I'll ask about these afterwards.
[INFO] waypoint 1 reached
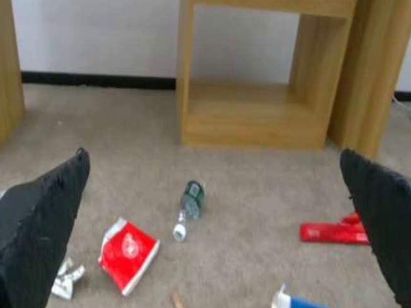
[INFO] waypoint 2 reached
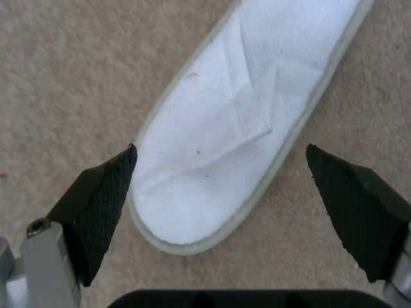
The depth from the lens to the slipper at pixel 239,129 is 16.1 cm.
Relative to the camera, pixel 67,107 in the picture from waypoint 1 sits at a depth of 128.0 cm.
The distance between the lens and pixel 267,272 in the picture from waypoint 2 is 17.3 cm.
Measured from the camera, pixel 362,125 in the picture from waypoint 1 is 113.7 cm away.
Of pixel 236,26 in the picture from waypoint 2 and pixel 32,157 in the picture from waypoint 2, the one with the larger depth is pixel 32,157 in the picture from waypoint 2.
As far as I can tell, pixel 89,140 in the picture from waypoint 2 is 21.1 cm from the camera.
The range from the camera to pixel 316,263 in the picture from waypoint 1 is 77.5 cm.
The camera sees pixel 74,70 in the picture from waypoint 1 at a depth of 146.2 cm.
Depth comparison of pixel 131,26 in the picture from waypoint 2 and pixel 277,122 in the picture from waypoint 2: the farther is pixel 131,26 in the picture from waypoint 2.
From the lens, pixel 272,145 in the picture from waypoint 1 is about 120.5 cm away.
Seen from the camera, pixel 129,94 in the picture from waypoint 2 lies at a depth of 20.1 cm.
